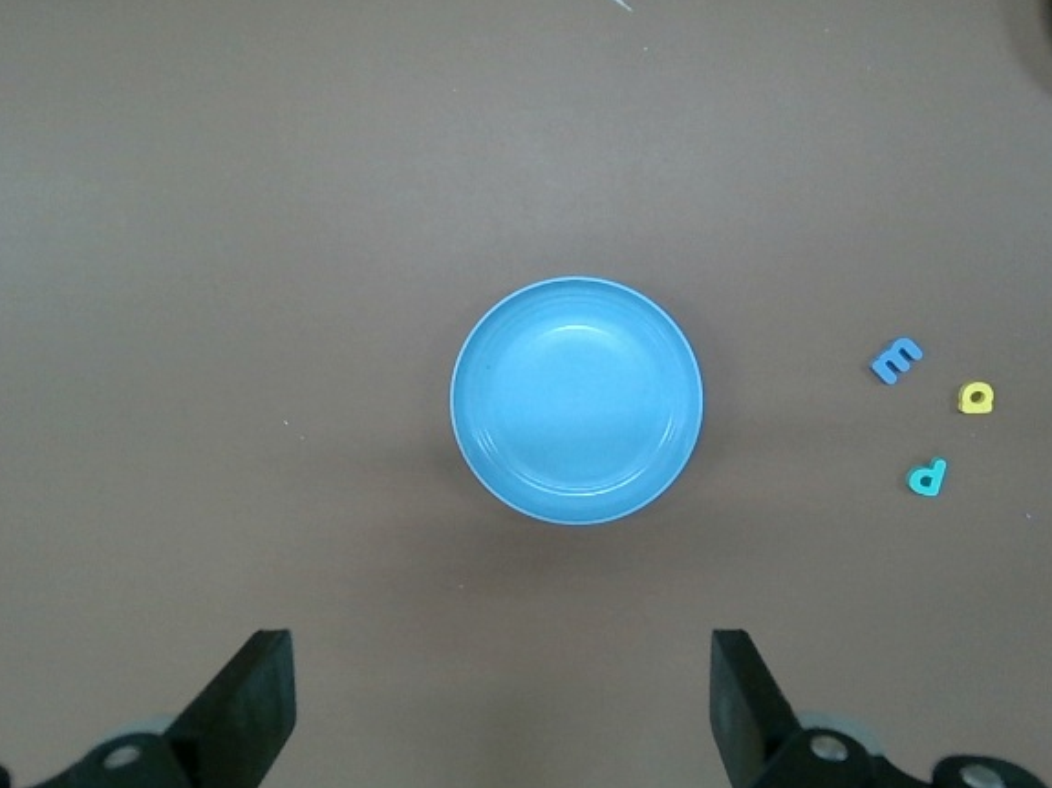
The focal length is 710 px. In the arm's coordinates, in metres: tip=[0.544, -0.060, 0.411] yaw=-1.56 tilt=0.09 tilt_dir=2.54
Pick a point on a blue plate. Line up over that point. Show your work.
Blue plate: pixel (577, 379)
Where the gripper would land: (563, 371)
Offset right in the image ≈ 0.011 m
Offset up in the image ≈ -0.006 m
Image right, in the arm's axes = (cos(yaw), sin(yaw)) = (cos(-1.56), sin(-1.56)) = (0.011, -1.000)
Image up, in the arm's axes = (-sin(yaw), cos(yaw)) = (1.000, 0.011)
Move = offset right * image right + offset up * image up = 0.011 * (0.011, -1.000) + (-0.006) * (1.000, 0.011) = (-0.006, -0.011) m
Goal = tip + move = (0.544, -0.060) + (-0.006, -0.011) = (0.538, -0.071) m
Distance to move = sqrt((-0.006)^2 + (-0.011)^2) = 0.013 m
Lined up already (within 0.02 m)? 0.013 < 0.02, so yes
